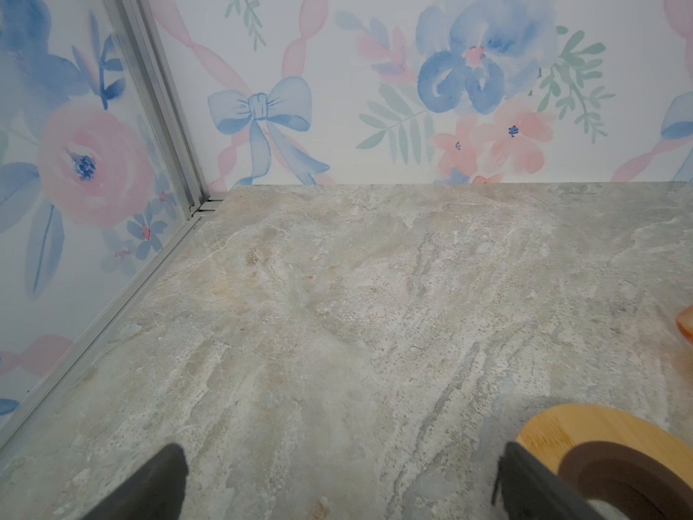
depth to the spot at (x=409, y=274) (m) ... 0.305
the spot at (x=185, y=170) vs the spot at (x=376, y=420) nearer ... spot at (x=376, y=420)
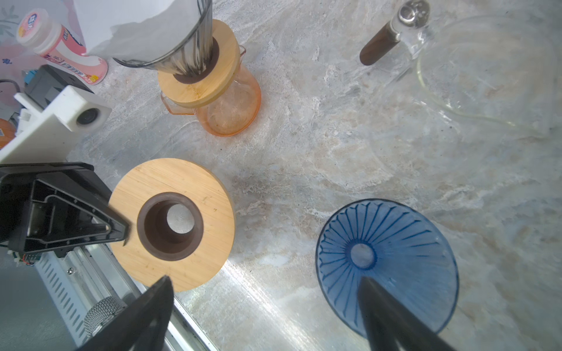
depth to the spot at (x=373, y=335) (m) ... 0.075
the spot at (x=115, y=331) vs the spot at (x=97, y=37) nearer ... spot at (x=115, y=331)
